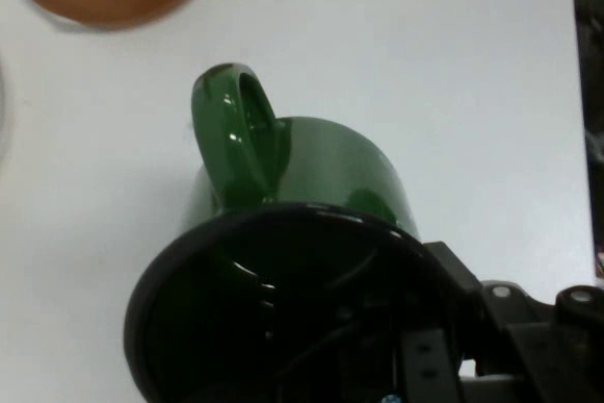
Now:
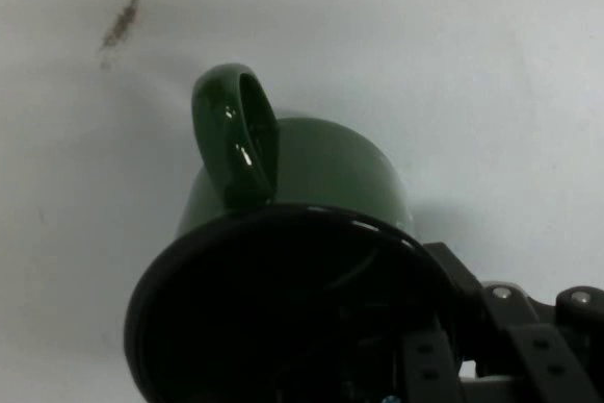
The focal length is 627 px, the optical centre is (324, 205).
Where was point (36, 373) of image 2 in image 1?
[122, 338]
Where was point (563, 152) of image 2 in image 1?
[455, 183]
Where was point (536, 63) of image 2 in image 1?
[433, 131]
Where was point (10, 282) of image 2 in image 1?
[113, 274]
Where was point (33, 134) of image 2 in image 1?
[139, 180]
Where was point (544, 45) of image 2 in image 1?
[436, 122]
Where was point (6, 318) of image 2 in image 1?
[107, 299]
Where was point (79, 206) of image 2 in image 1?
[162, 223]
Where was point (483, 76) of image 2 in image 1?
[403, 140]
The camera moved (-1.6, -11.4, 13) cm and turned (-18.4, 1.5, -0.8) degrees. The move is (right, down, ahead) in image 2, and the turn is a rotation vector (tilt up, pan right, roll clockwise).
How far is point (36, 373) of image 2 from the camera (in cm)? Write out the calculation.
Match in image 1: (122, 338)
Lens distortion: small
Without the rotation = (122, 338) rotated by (18.4, -1.5, 0.8) degrees = (106, 132)
Parallax in y = 132 - 373 = -241 px
Pixels from centre = 132 - 205 = -73 px
Depth = (focal length * move down - pixels from centre * move ahead) / parallax = (627 * (-11.4) - (-73) * 13) / (-241) = (-7147.8 - (-949)) / (-241) = -6198.8 / (-241) = 25.7 cm
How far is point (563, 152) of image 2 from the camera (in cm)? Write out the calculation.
Match in image 1: (455, 183)
Lens distortion: small
Without the rotation = (455, 183) rotated by (18.4, -1.5, 0.8) degrees = (448, -26)
Parallax in y = -26 - 152 = -178 px
Pixels from centre = -26 - 205 = -231 px
Depth = (focal length * move down - pixels from centre * move ahead) / parallax = (627 * (-11.4) - (-231) * 13) / (-178) = (-7147.8 - (-3003)) / (-178) = -4144.8 / (-178) = 23.3 cm
